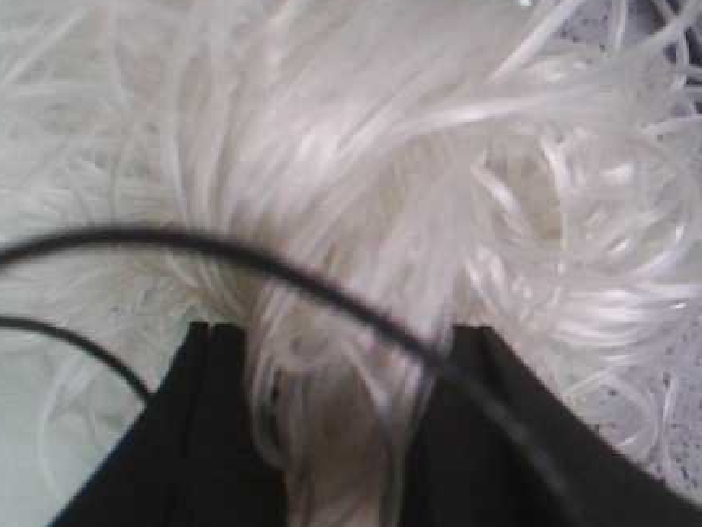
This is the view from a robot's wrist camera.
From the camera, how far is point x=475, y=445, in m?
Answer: about 0.093 m
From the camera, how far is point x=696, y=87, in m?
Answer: about 0.188 m
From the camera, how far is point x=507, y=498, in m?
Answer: about 0.086 m
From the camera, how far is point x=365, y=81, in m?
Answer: about 0.111 m
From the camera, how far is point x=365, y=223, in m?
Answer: about 0.109 m
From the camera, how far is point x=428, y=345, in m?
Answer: about 0.105 m
